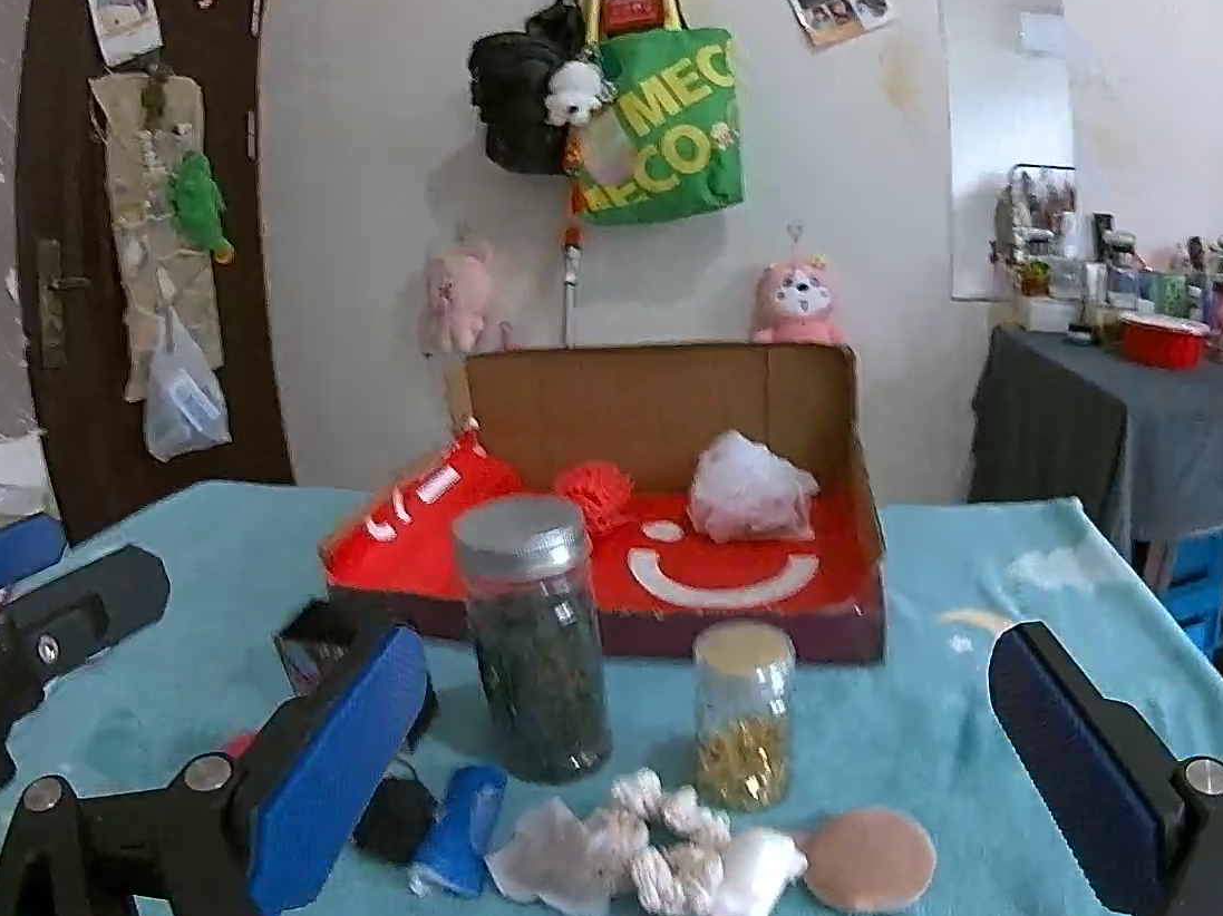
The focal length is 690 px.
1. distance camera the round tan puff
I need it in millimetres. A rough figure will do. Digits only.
225
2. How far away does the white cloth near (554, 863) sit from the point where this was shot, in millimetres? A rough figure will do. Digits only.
229
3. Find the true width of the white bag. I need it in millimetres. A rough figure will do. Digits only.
96
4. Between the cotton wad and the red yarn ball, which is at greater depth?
red yarn ball
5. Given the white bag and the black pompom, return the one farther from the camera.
white bag
